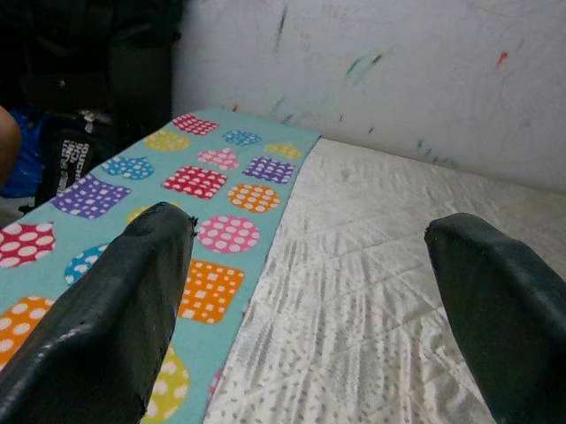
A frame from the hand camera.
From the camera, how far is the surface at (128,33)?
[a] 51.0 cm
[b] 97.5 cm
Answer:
[b]
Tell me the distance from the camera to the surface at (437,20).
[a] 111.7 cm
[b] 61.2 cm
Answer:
[a]
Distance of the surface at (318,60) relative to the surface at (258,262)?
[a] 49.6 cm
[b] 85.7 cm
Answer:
[b]
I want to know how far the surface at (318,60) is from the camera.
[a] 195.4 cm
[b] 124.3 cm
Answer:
[b]
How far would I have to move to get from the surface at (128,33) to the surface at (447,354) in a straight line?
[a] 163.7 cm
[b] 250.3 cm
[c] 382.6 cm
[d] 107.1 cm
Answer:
[d]
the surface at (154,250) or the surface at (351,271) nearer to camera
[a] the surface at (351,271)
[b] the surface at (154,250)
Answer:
[b]
